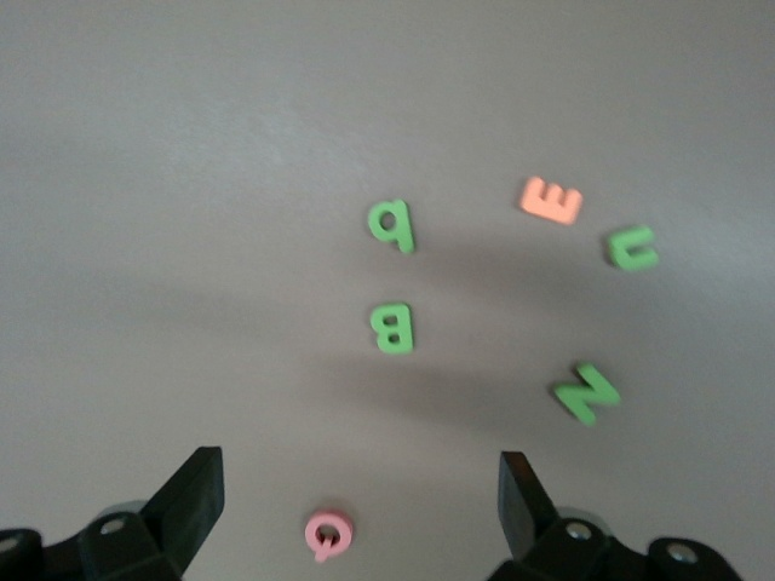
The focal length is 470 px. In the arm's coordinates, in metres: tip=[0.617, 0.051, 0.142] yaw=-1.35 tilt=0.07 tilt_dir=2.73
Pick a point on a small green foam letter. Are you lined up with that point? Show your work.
Small green foam letter: at (391, 320)
Spot straight below the gripper: (385, 357)
Offset right in the image: about 0.005 m
Offset up in the image: about 0.026 m
Image right, in the arm's axes = (cos(yaw), sin(yaw)) = (cos(-1.35), sin(-1.35)) = (0.219, -0.976)
Image up, in the arm's axes = (-sin(yaw), cos(yaw)) = (0.976, 0.219)
Move = offset right * image right + offset up * image up = 0.005 * (0.219, -0.976) + 0.026 * (0.976, 0.219) = (0.026, 0.001) m
Target = tip + move = (0.617, 0.051) + (0.026, 0.001) = (0.643, 0.052) m
Length of the move = sqrt(0.026^2 + 0.001^2) = 0.026 m
Lined up (within 0.02 m)? 0.026 >= 0.02, so no
